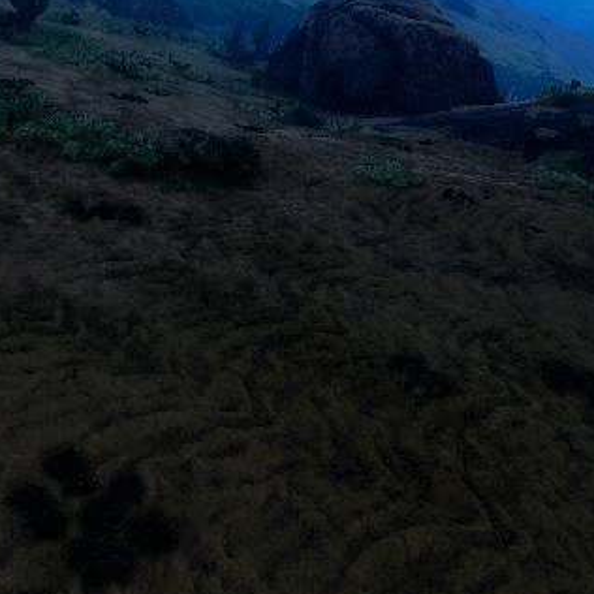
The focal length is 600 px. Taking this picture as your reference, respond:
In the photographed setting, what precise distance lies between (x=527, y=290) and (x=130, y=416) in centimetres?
441

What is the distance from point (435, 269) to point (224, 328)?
108 inches

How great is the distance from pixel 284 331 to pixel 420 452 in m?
1.39

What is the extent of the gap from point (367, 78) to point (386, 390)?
15875mm

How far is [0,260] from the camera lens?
177 inches

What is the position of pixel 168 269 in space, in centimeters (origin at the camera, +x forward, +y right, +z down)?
(502, -106, -24)

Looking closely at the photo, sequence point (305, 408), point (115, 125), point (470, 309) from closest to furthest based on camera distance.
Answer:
point (305, 408)
point (470, 309)
point (115, 125)

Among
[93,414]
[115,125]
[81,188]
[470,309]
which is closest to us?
[93,414]

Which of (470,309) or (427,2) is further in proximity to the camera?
(427,2)

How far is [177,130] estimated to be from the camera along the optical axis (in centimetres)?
942

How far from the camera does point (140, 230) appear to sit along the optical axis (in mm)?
5657

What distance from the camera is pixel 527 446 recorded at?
3.82 m

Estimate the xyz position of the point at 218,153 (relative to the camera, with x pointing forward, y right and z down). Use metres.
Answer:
(8.01, -1.04, -1.95)

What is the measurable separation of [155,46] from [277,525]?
26.6m

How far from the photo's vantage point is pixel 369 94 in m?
18.1

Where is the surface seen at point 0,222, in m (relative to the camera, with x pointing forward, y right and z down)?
(5.10, -2.48, -0.64)

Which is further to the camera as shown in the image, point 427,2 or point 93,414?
point 427,2

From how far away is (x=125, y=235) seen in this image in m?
5.47

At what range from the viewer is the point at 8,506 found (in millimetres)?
2613

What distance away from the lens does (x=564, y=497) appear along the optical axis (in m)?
3.46

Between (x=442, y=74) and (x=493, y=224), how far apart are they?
11.7 meters

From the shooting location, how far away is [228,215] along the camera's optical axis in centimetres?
664
